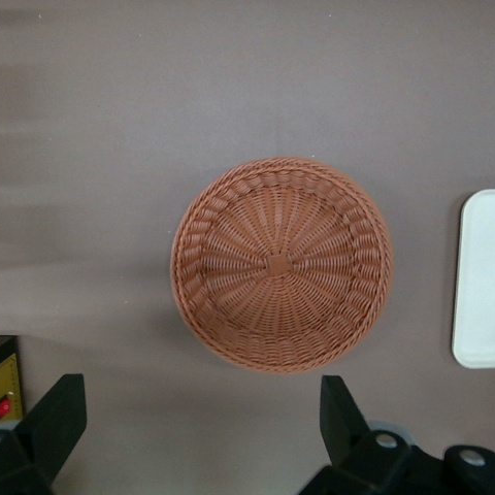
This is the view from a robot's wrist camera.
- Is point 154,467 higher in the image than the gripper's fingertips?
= no
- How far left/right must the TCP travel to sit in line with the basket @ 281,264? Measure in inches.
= right: 3.1
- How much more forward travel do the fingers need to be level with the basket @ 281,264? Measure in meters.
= 0.409
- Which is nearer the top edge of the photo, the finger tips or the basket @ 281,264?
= the basket @ 281,264
